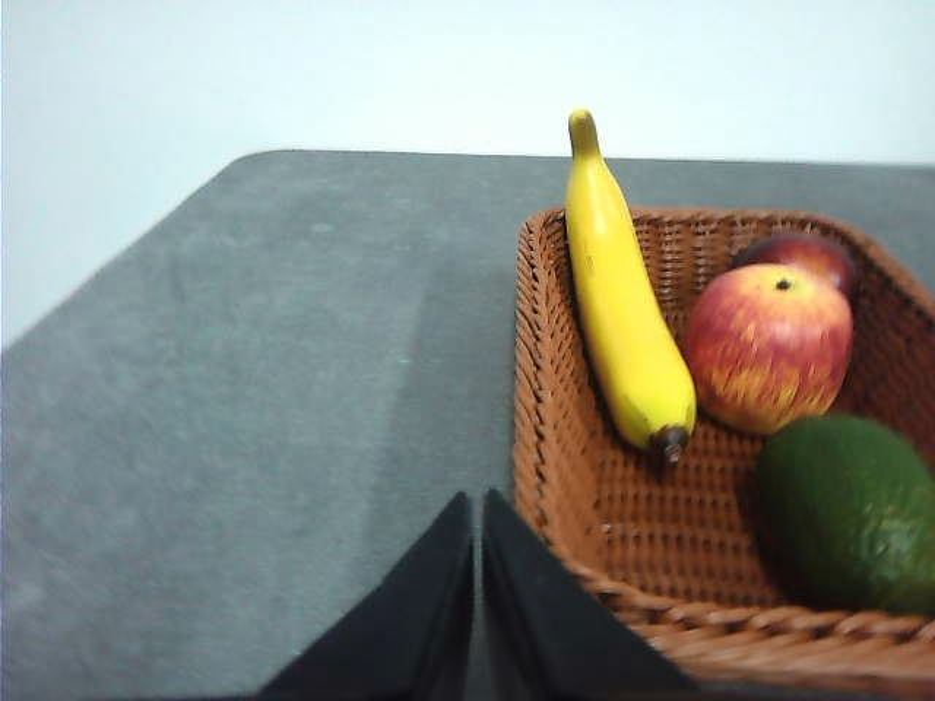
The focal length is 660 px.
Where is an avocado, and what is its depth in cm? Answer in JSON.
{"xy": [848, 511], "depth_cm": 21.1}
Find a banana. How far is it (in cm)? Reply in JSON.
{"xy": [627, 307], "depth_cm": 32.0}
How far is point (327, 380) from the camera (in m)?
0.360
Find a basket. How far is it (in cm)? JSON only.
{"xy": [544, 440], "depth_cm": 22.6}
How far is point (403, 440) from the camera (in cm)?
31.9
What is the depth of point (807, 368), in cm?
27.6
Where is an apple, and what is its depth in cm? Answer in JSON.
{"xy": [770, 349], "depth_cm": 27.7}
